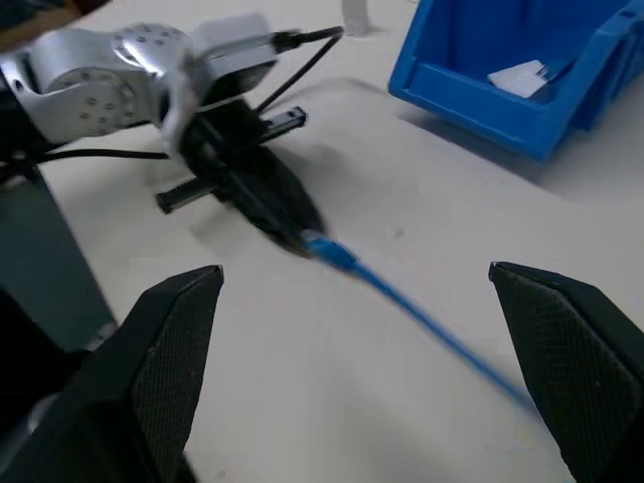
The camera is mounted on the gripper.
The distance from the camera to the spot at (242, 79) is 9 inches.
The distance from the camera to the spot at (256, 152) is 10 inches.
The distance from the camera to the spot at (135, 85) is 10 inches.
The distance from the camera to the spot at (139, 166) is 13 inches.
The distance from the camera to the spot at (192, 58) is 8 inches.
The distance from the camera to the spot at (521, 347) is 4 inches.
